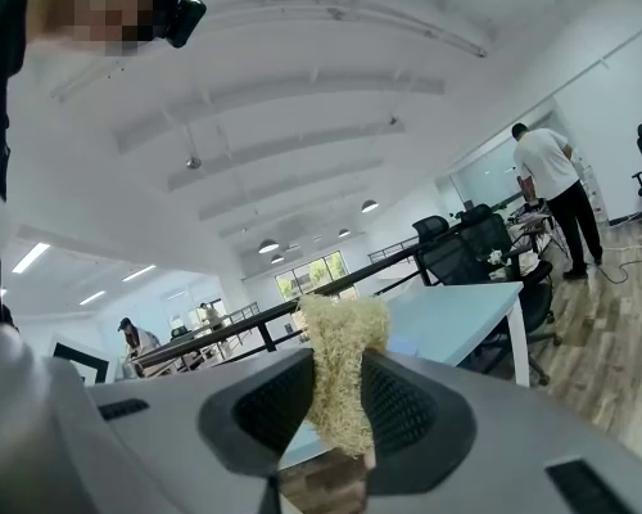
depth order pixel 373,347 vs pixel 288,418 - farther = Pixel 373,347.
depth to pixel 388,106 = 316 cm.
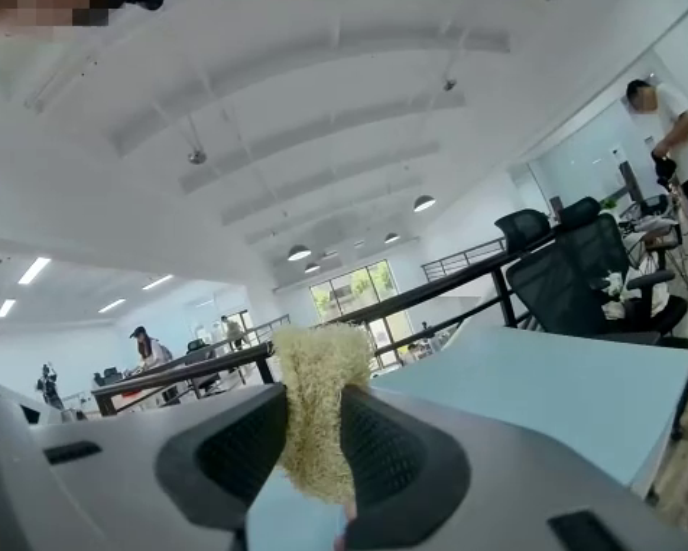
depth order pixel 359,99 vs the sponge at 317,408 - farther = Pixel 359,99.
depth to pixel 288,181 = 421 cm.
